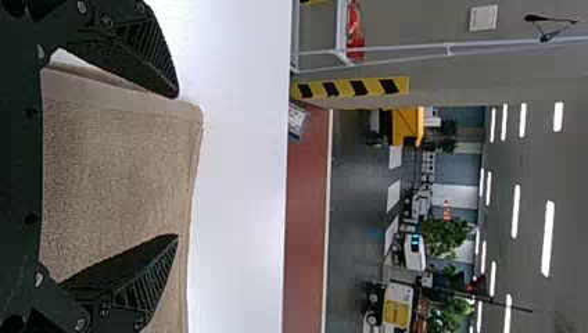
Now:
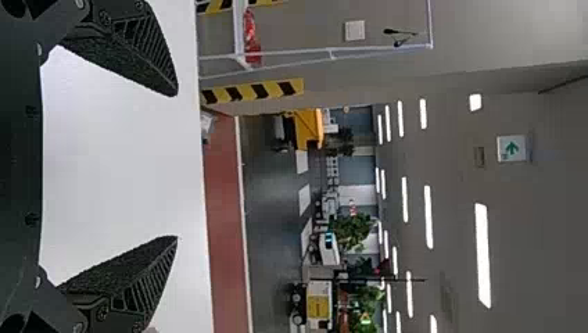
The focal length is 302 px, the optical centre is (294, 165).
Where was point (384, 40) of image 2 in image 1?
[524, 32]
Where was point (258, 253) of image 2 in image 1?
[339, 248]
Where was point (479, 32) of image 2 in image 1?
out of view
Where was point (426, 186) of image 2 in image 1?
[549, 202]
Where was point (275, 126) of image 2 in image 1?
[370, 119]
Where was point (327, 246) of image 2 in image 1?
[413, 249]
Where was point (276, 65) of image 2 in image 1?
[380, 61]
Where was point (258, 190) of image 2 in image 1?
[345, 185]
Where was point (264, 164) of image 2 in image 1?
[354, 158]
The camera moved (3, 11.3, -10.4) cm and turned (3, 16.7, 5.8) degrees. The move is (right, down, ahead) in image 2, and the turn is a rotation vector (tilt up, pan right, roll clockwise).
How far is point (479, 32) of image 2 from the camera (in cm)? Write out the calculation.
Same point in image 1: out of view, so can't triangulate
Estimated depth ≈ 181.7 cm
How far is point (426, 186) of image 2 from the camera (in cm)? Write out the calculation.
Same point in image 1: (549, 202)
Lens distortion: small
Corrected for the turn = (549, 202) rotated by (-3, -16.7, -5.8) degrees = (429, 193)
Disparity in y = 193 − 186 = 7 px, too small to triangulate
Estimated depth ≈ 622.3 cm
